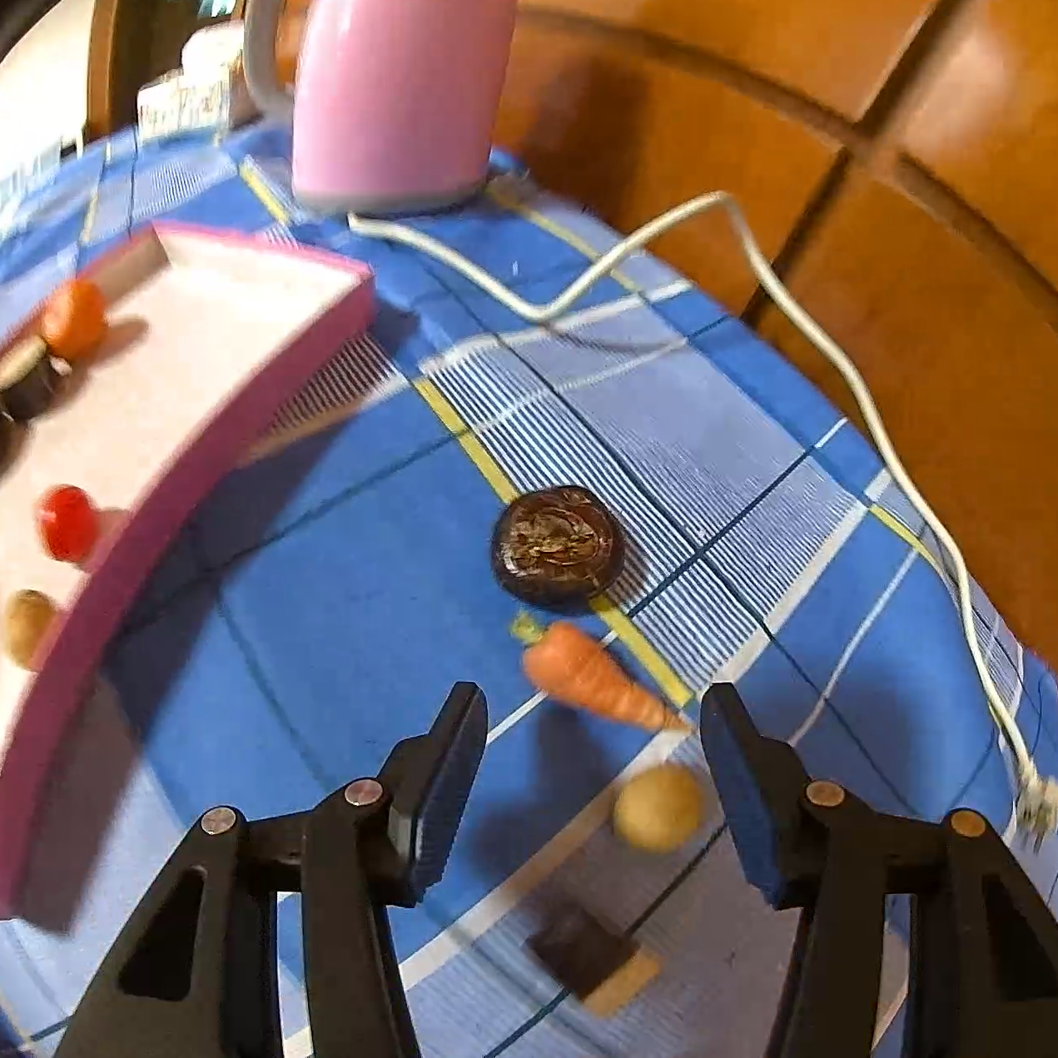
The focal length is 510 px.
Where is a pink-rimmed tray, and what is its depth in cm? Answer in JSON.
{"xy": [221, 323], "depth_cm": 17.8}
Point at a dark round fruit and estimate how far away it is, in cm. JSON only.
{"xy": [554, 541], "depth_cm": 16.2}
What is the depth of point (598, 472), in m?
0.206
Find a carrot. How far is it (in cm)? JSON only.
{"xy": [563, 665], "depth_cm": 14.7}
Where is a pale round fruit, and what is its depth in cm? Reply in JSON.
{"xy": [656, 812], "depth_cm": 13.5}
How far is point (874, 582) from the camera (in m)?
0.224
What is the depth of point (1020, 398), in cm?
21.3
